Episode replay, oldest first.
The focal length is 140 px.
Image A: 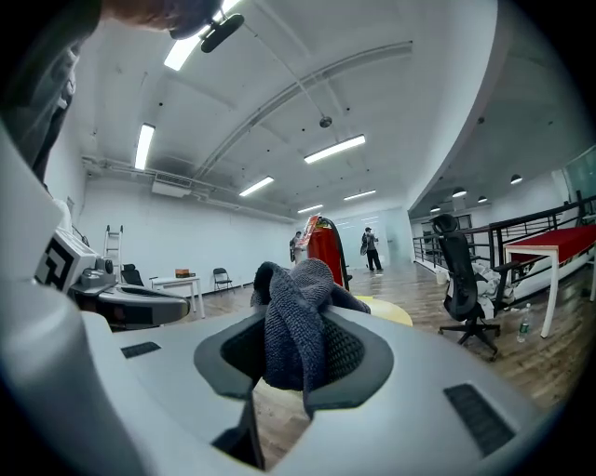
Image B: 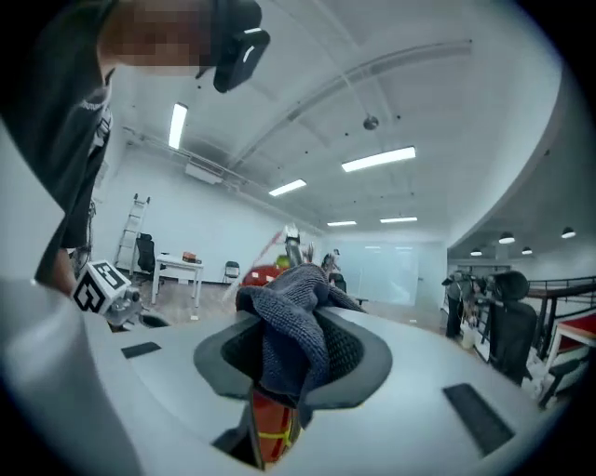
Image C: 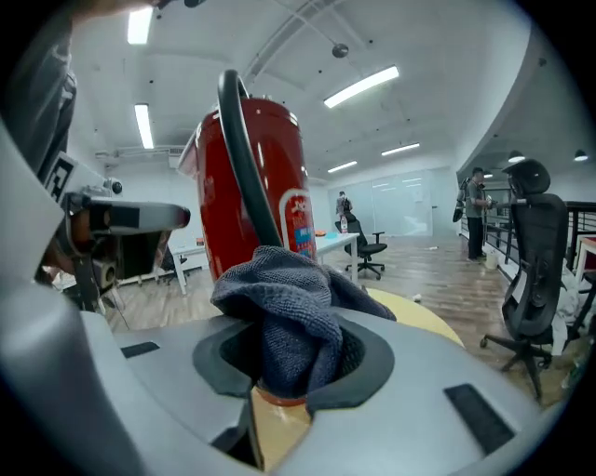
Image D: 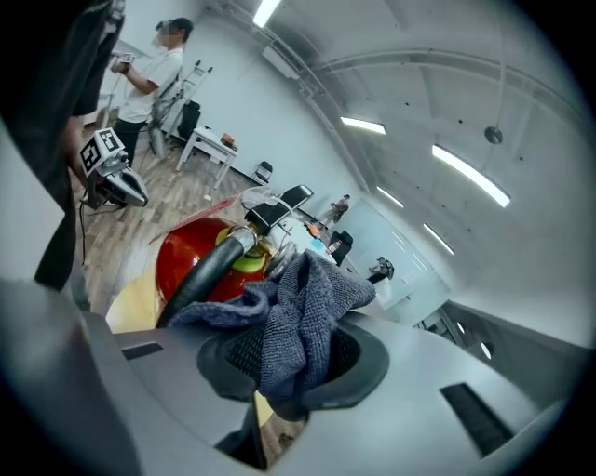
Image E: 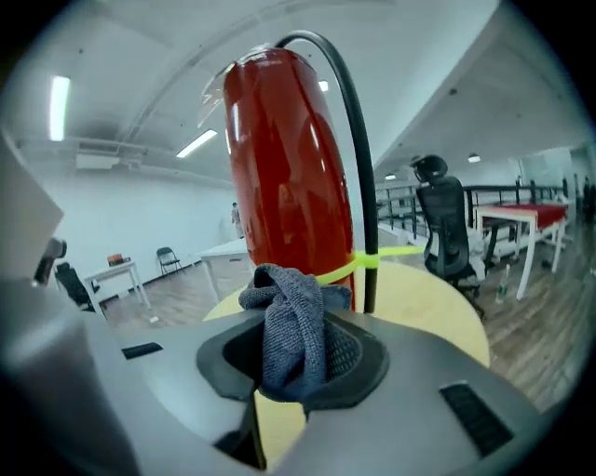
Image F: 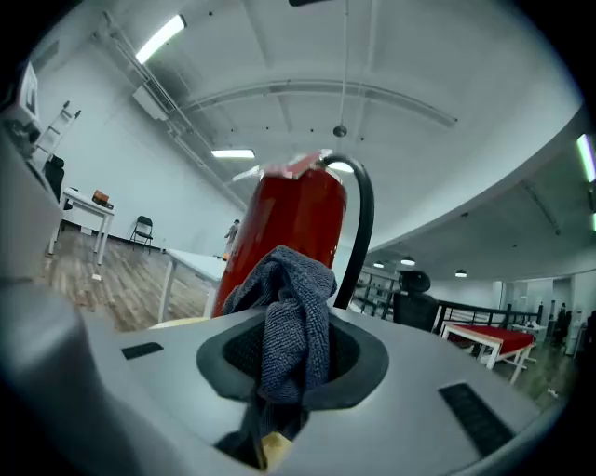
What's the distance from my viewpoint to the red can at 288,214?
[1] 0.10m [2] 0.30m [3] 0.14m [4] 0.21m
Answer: 3
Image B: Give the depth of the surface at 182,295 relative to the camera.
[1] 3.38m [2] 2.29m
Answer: 2
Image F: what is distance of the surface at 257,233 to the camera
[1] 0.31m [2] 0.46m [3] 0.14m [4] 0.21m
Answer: 3
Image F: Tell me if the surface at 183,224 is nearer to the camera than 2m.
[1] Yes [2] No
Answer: 2
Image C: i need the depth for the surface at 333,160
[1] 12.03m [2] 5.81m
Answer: 2
